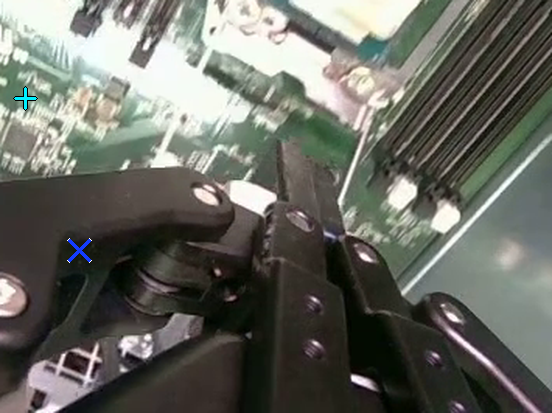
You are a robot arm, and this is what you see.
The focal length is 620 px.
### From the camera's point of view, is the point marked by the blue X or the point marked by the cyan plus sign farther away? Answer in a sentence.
My answer is the point marked by the cyan plus sign.

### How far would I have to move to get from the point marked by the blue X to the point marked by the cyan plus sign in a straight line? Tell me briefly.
About 156 millimeters, straight-line.

